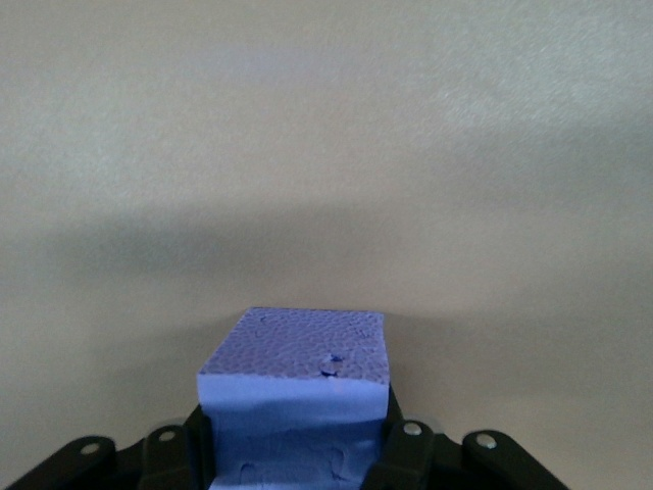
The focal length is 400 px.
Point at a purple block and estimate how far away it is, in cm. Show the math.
Pixel: (293, 387)
Endpoints: (199, 398), (387, 398)
Size in the image = 387 - 199 = 188 px
Real size ≈ 5.5 cm
Depth = focal length · real size / size in the image = 400 · 5.5 / 188 = 11.7 cm
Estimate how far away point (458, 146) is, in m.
0.154
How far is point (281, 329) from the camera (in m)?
0.149
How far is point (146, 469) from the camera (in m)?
0.092
